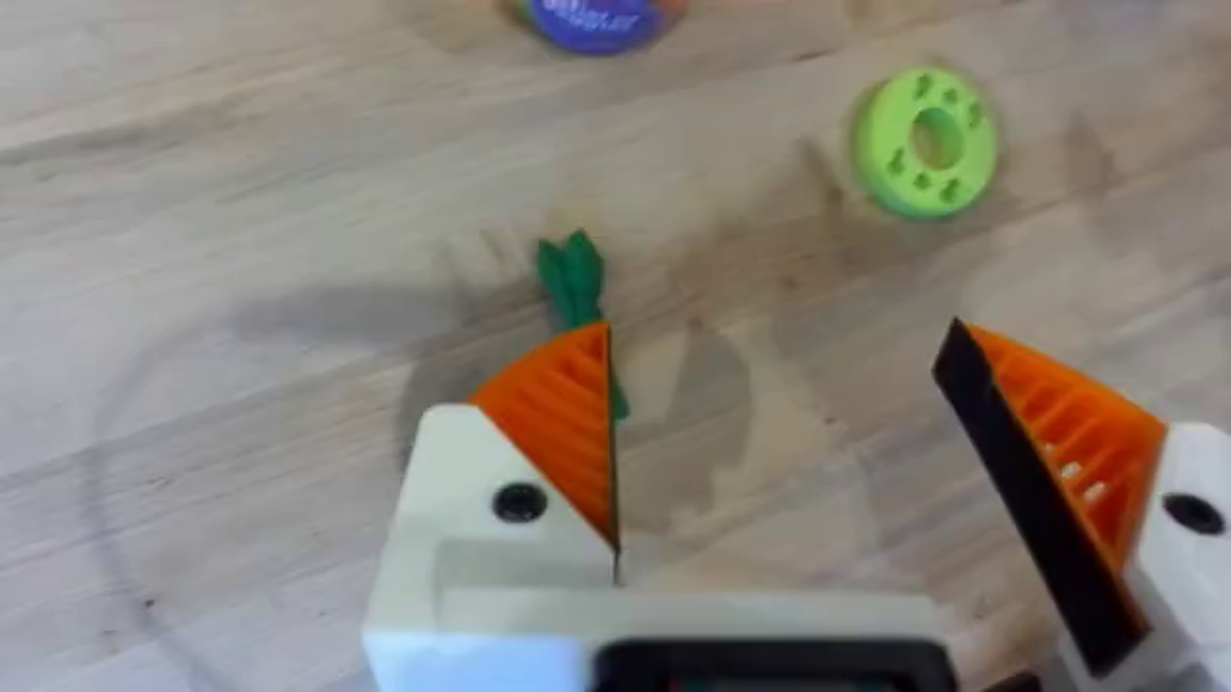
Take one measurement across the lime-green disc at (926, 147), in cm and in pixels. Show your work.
True size ≈ 9.5 cm
Edge pixels: (926, 68), (926, 216)
Size in the image = 216 − 68 = 148 px
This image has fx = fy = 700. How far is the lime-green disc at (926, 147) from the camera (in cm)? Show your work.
Depth = focal length × true size ÷ size in the image = 700 × 9.5 ÷ 148 = 44.9 cm
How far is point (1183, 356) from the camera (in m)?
0.508
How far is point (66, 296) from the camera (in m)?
0.319
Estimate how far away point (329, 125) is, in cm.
36.7
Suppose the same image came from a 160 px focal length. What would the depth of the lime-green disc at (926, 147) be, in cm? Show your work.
Depth = focal length × true size ÷ size in the image = 160 × 9.5 ÷ 148 = 10.3 cm
